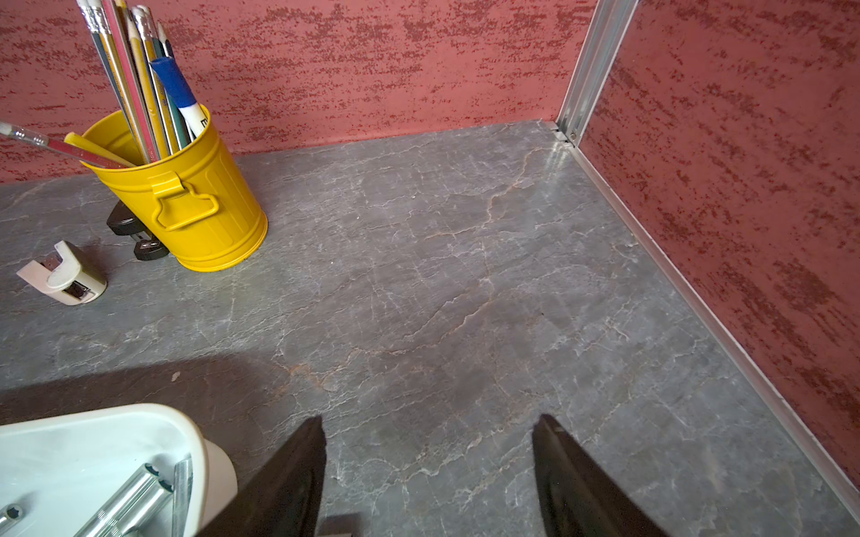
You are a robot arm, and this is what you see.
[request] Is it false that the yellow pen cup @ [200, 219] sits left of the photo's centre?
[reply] no
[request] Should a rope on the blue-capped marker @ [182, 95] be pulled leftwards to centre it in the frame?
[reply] no
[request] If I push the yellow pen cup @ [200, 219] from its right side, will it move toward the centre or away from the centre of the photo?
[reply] away from the centre
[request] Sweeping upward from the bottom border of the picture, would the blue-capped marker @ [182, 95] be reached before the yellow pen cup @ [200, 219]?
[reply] no
